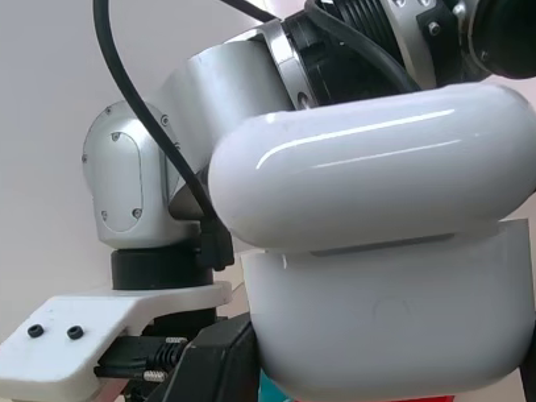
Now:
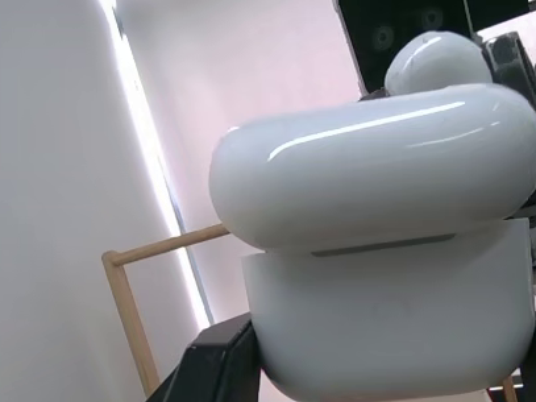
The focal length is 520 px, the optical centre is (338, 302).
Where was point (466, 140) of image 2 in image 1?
moved
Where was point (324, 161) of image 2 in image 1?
moved
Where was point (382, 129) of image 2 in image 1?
moved
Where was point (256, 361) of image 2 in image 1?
on the gripper
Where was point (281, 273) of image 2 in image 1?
moved
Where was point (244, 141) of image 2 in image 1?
moved
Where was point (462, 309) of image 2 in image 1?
moved
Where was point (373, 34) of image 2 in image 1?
out of view
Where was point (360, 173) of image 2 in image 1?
moved
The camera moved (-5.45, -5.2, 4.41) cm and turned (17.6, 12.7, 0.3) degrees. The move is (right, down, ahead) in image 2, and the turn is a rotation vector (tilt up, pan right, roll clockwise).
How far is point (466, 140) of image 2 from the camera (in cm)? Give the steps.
Match in image 1: it moved, so can't triangulate
Estimated depth ~ 7.0 cm
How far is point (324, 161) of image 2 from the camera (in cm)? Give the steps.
Match in image 1: it moved, so can't triangulate
Estimated depth ~ 7.2 cm
